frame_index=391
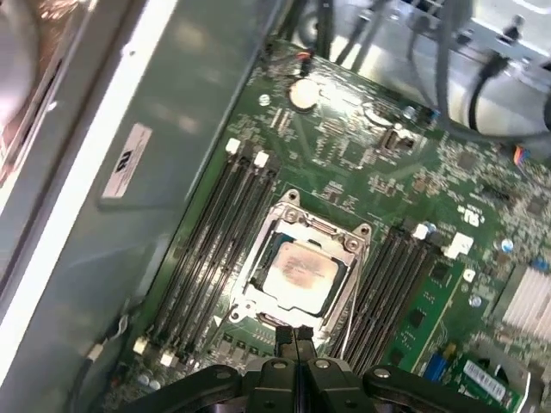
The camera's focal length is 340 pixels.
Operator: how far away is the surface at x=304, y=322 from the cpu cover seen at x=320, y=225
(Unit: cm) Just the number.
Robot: 6.7
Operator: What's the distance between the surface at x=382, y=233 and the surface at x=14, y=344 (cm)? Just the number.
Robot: 20.9
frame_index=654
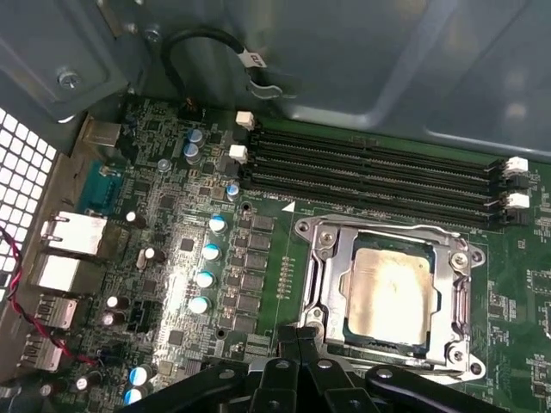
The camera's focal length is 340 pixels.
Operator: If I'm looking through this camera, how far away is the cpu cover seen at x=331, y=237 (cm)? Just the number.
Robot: 17.6
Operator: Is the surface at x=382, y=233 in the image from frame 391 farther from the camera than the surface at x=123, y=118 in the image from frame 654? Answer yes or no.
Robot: yes
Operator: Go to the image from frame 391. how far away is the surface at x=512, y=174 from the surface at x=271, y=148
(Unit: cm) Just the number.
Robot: 17.0
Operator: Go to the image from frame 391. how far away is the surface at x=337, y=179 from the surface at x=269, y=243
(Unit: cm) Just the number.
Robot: 6.6
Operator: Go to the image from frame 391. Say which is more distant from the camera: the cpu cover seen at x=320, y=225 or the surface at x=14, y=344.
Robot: cpu cover seen at x=320, y=225
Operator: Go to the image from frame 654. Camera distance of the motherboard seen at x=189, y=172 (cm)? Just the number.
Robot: 18.9
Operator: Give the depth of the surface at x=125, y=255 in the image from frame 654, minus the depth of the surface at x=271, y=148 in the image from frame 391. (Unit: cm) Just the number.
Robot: -6.2
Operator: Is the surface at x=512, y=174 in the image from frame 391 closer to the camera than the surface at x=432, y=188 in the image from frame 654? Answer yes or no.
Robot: no
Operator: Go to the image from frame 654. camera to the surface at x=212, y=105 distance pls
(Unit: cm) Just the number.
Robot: 20.2
